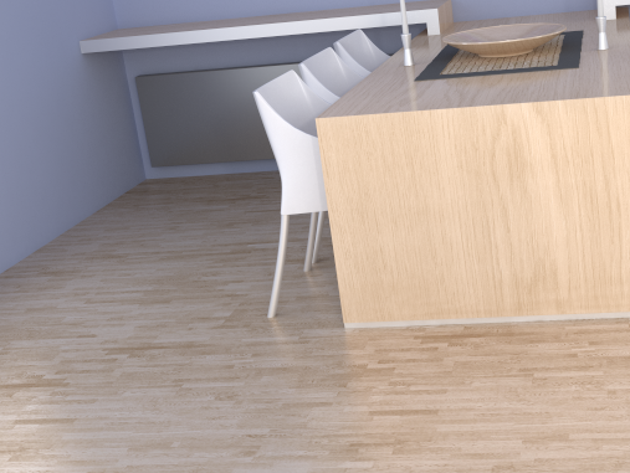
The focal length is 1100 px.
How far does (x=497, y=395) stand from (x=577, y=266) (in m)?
0.61

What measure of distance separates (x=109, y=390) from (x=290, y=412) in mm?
658

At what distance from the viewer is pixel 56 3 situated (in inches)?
215

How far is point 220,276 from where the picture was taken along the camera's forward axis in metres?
4.43

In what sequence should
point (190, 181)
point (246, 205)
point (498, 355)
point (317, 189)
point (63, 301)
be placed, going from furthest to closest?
point (190, 181) > point (246, 205) > point (63, 301) > point (317, 189) > point (498, 355)

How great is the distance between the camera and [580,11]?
212 inches

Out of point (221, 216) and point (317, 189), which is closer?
point (317, 189)

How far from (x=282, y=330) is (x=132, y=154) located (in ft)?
8.80

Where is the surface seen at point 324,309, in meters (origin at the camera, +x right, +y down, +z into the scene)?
(0.04, 0.26, 3.90)

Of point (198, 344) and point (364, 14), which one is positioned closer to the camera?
point (198, 344)

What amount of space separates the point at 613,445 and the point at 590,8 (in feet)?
10.7

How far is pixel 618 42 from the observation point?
4.25 metres

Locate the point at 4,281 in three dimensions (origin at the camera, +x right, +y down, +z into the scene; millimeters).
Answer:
(-1291, 187, 4778)

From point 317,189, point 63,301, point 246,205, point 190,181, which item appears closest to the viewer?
point 317,189

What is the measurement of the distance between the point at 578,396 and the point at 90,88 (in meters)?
3.55

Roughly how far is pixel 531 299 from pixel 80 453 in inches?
56.9

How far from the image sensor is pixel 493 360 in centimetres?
327

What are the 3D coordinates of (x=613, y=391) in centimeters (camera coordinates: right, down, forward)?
(82, 43, 296)

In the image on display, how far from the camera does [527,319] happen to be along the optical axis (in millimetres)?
3527

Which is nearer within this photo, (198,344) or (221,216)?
(198,344)

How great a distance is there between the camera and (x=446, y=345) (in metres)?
3.44

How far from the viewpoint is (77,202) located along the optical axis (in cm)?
557

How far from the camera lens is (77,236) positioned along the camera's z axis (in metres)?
5.32
